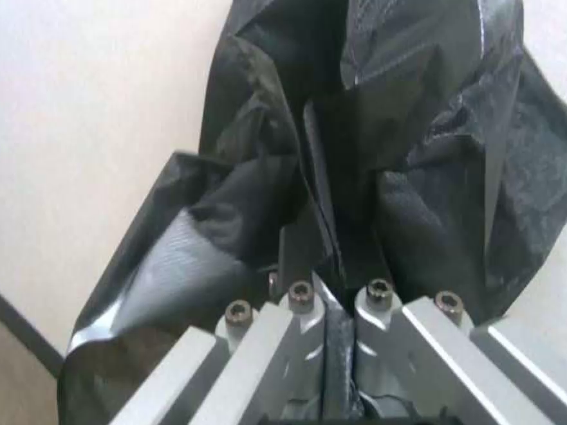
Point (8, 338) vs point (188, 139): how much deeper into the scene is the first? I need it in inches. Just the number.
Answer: 14.2
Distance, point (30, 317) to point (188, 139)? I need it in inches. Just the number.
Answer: 23.4
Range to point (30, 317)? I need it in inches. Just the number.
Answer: 26.6
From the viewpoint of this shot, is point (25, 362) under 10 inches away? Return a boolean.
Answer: False
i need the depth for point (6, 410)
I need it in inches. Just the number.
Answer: 24.1
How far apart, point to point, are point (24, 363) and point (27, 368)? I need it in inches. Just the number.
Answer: 0.5
